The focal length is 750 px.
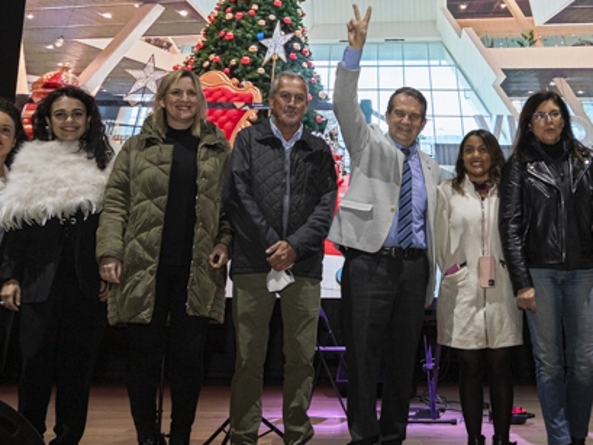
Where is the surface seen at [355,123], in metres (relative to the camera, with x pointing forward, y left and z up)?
(2.87, -0.23, 0.38)

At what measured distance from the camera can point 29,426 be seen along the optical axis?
2.63 metres

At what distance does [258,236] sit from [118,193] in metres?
0.55

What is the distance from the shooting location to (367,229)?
280 cm

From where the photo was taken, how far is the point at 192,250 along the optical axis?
2.83 meters

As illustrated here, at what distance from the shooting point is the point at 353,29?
109 inches

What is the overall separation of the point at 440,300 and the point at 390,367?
1.06 ft

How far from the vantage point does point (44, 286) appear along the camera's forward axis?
2825 mm

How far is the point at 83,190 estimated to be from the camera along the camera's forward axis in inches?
113

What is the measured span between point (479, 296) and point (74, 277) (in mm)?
1518

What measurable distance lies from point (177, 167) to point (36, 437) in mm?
1017

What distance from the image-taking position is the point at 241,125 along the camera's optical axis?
587 cm

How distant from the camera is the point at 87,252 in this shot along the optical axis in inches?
114

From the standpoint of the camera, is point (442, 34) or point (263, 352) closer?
point (263, 352)

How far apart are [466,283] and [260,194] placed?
854 millimetres

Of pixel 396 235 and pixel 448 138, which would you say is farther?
pixel 448 138

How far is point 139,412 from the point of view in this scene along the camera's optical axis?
2.81 metres

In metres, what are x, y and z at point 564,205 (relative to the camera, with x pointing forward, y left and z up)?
(2.73, -1.01, 0.06)

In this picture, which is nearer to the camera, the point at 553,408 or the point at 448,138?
the point at 553,408

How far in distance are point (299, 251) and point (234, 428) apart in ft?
2.21

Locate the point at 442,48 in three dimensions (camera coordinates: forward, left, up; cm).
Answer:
(592, -120, 142)
